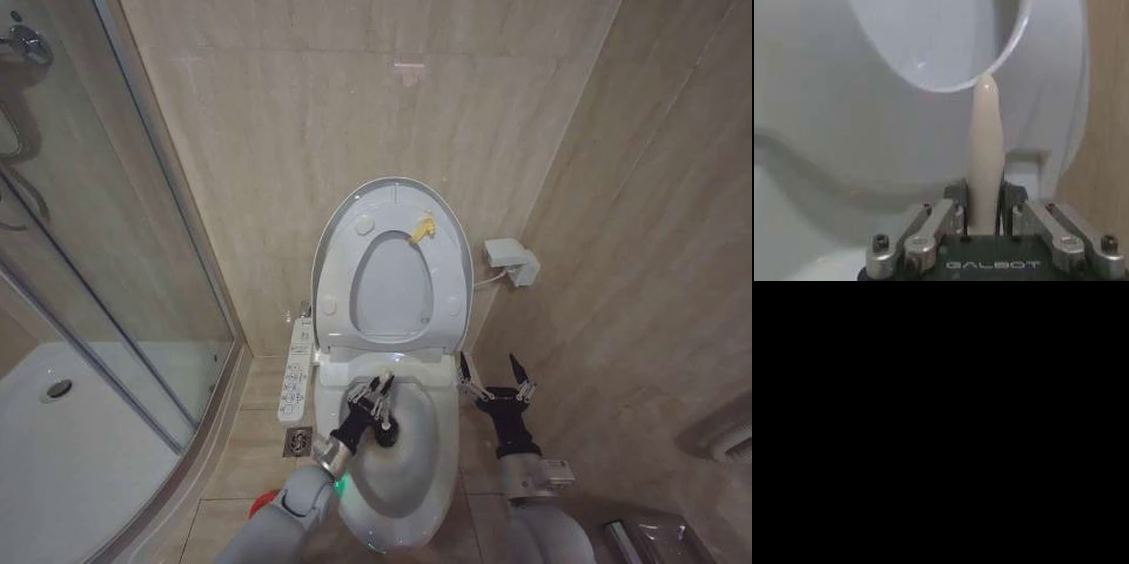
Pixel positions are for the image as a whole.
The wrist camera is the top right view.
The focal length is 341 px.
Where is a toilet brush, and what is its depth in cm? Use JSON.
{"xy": [984, 147], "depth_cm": 18.2}
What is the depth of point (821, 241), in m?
0.239
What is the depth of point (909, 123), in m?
0.254
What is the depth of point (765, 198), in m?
0.216
